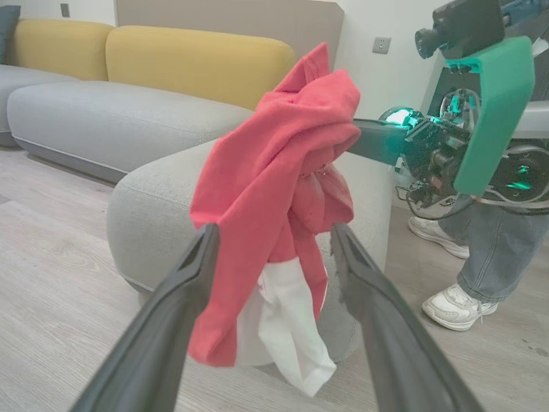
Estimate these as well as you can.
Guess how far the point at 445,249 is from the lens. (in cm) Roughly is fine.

Depth: 112 centimetres.

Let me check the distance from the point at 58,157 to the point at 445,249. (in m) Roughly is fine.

The distance is about 1.79 metres.

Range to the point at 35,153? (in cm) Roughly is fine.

The point at 35,153 sits about 141 centimetres away.

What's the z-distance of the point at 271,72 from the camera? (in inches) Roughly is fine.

The camera is 56 inches from the point at 271,72.

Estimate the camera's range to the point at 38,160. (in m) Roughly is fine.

The point at 38,160 sits about 1.43 metres away.

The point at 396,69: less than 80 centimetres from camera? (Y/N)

N

